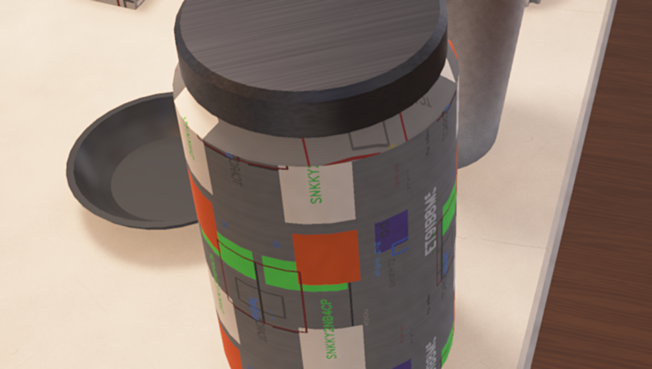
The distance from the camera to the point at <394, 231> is 31 cm.
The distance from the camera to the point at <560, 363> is 144 cm.
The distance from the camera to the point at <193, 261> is 42 cm.
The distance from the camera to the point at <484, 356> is 38 cm.
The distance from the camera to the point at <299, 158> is 29 cm.
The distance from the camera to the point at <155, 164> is 46 cm.
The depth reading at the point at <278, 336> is 34 cm.
